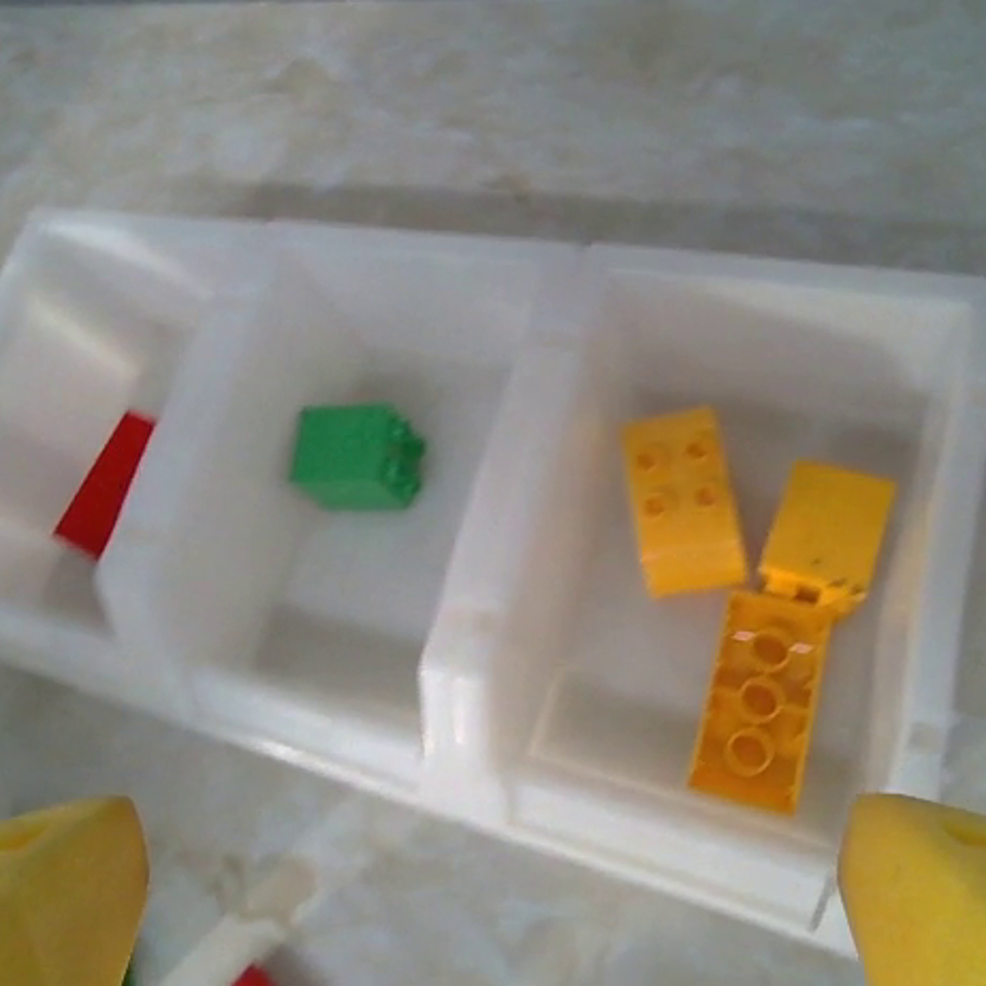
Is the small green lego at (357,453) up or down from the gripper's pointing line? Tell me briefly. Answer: Move the gripper down.
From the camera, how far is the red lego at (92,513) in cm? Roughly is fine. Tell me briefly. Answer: Roughly 36 cm.
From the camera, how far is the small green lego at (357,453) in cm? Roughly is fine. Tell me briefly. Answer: Roughly 32 cm.
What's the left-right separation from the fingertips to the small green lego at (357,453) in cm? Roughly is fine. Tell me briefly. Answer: 5 cm left.
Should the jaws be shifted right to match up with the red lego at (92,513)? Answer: Nope.
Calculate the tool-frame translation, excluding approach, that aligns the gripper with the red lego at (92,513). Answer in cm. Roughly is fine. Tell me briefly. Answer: Move the gripper 17 cm left and 8 cm down.
